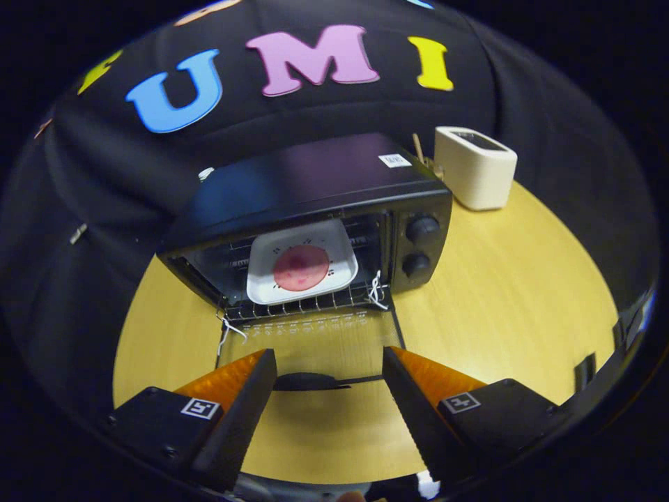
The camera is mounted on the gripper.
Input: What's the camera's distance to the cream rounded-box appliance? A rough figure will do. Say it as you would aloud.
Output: Thirty-seven centimetres
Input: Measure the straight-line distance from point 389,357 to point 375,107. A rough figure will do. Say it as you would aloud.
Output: Seventy-eight centimetres
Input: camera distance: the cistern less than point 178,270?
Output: Cistern not visible
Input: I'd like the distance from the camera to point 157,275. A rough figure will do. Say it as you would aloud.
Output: Forty-seven centimetres
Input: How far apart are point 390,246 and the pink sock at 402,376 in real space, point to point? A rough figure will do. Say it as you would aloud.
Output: Not found
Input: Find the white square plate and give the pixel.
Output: 302,261
